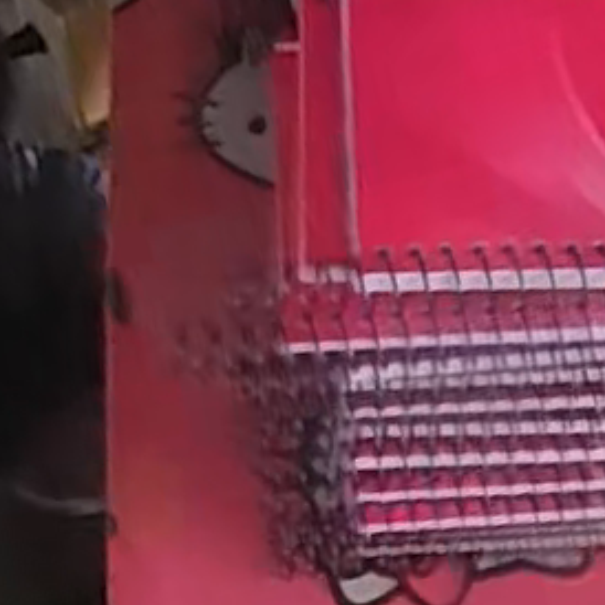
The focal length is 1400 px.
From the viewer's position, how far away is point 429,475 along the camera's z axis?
1.134ft

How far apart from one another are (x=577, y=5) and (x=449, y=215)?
0.222ft

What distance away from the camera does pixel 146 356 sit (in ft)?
1.386

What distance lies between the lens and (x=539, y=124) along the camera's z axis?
30.0 centimetres

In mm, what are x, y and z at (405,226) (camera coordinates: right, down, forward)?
(21, -15, 287)

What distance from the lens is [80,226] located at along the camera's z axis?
1134mm

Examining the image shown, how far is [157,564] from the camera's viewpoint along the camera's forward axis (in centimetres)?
38.0

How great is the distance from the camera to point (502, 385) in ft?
1.029

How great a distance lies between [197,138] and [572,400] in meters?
0.194

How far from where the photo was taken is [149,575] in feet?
1.238

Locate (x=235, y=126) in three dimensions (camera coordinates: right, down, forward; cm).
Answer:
(-2.2, -5.7, 47.1)

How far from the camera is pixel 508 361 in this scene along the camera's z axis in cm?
30.3

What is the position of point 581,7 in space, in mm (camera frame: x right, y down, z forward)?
(63, -66, 320)

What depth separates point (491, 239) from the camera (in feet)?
0.941
